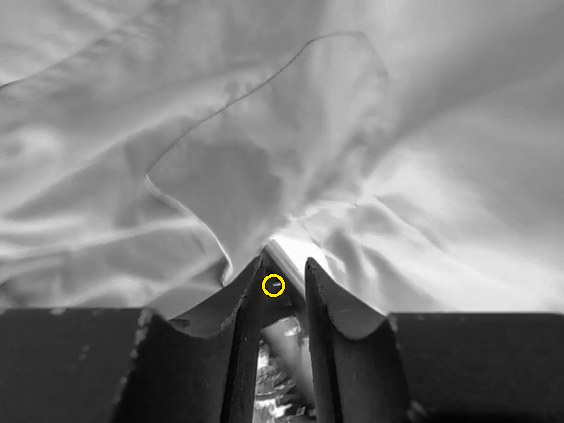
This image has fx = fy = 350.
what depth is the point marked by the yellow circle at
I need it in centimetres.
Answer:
About 47.2 cm
